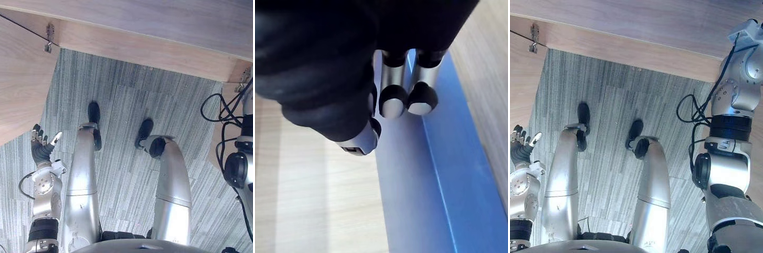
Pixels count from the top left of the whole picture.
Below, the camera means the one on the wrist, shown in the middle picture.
From pixel (341, 183) to the office cabinet at pixel (268, 184) it is 13.5 centimeters.
The direct distance between pixel (399, 121) and pixel (281, 195) works out to 26.0 centimeters.
The distance separating pixel (404, 121) and pixel (336, 211) is roughly 22.2 centimeters.
Straight-line distance, pixel (360, 169) to pixel (366, 191): 4.3 centimeters.
Checking pixel (404, 121) against the office cabinet at pixel (268, 184), the one with less depth is pixel (404, 121).
Looking through the camera, pixel (360, 169) is about 31.0 centimeters away.
